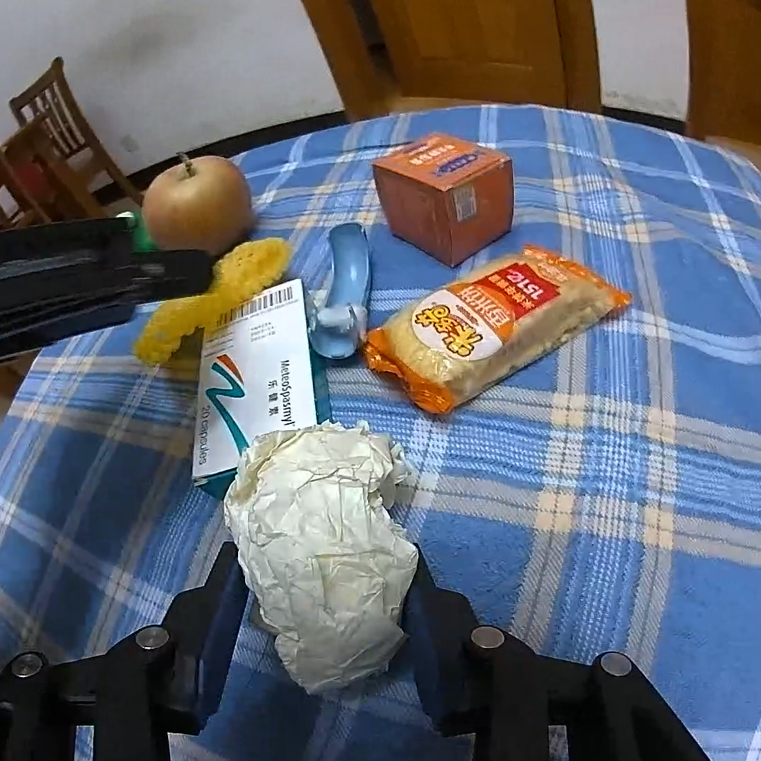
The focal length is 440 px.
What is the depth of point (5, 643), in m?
0.166
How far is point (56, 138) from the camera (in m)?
1.304
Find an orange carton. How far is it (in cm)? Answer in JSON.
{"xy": [444, 196], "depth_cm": 15.1}
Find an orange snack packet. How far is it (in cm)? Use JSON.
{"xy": [496, 323], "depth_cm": 13.7}
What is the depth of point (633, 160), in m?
0.184
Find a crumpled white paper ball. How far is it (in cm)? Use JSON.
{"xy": [327, 551], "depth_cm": 9.5}
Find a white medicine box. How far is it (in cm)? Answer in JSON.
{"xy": [257, 374], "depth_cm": 16.2}
